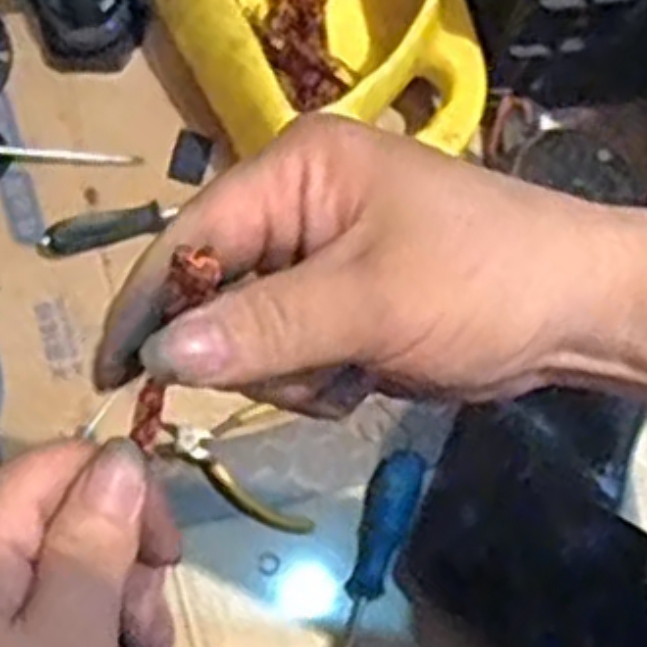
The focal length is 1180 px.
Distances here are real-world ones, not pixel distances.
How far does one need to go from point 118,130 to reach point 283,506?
28.5 cm

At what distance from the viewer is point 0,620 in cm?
26.4

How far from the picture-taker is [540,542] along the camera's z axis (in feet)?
2.399

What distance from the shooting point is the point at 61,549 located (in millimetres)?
278

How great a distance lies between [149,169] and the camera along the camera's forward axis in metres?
0.823

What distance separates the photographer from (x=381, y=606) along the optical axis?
763 mm

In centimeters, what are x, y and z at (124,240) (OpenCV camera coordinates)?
(-13.5, -5.6, 79.5)

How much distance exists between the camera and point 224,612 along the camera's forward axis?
0.753 m

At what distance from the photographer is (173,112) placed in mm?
842

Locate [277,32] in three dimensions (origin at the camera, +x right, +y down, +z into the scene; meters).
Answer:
(-0.034, -0.200, 0.842)

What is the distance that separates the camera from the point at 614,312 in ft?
1.013

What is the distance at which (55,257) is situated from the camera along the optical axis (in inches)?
31.15

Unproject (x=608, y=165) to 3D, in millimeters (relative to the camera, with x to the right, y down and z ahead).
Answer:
(188, -104, 831)
